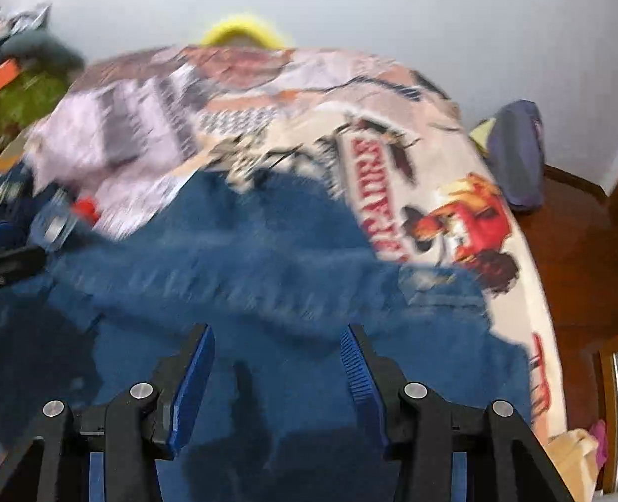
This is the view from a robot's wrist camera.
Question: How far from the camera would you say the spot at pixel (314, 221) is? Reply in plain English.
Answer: The spot at pixel (314, 221) sits about 8.6 in away.

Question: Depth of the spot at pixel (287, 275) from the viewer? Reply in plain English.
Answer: About 7.3 in.

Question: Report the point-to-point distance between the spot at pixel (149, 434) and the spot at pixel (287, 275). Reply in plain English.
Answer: 5.3 in or so.

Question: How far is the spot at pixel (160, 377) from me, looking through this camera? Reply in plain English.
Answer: Depth: 2.9 in.

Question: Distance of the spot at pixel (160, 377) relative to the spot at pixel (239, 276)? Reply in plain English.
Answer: Somewhere around 4.3 in.

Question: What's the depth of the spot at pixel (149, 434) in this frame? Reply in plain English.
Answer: Approximately 2.2 in.

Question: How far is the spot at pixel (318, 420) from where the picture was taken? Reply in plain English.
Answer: Close to 6.3 in.

